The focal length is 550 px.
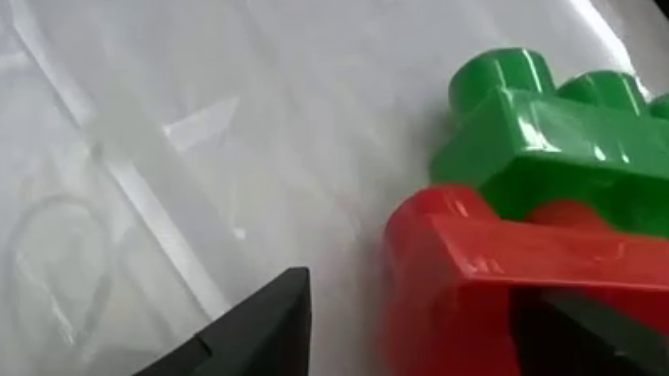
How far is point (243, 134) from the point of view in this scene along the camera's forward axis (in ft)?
0.448

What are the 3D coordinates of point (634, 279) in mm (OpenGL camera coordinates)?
(57, -17, -100)

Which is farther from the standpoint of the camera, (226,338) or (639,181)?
(639,181)

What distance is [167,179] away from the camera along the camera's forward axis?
126 mm

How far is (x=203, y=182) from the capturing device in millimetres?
129

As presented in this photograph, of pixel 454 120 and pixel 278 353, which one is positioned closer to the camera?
pixel 278 353

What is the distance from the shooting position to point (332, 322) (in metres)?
0.126

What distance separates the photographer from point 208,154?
132mm

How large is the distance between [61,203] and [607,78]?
140 mm

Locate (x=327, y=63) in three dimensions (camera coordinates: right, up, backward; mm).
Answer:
(-2, 35, -154)

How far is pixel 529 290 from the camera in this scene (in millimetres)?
94

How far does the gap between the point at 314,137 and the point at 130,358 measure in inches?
2.68

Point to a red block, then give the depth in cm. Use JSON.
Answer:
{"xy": [477, 334], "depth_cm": 10.2}

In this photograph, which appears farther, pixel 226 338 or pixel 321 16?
pixel 321 16

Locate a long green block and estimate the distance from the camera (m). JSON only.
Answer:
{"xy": [647, 149], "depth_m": 0.132}

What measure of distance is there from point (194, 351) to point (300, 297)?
0.081ft

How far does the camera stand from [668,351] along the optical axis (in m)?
0.068

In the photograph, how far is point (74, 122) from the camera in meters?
0.124
